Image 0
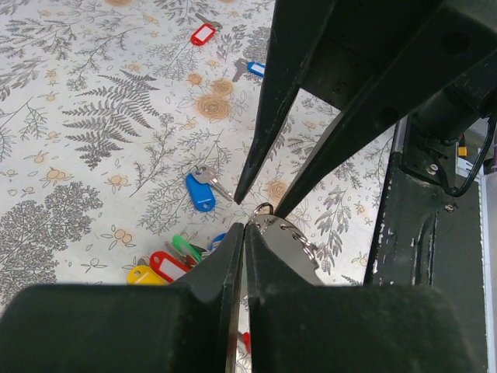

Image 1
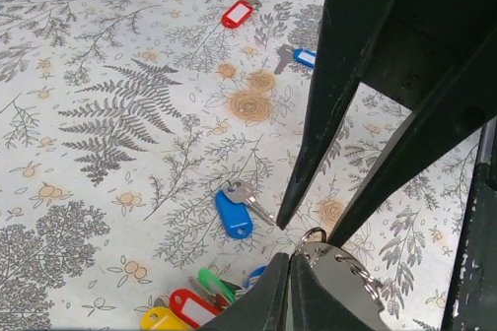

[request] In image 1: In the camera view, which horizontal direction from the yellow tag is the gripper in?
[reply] Right
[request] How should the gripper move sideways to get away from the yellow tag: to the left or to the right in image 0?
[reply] Right
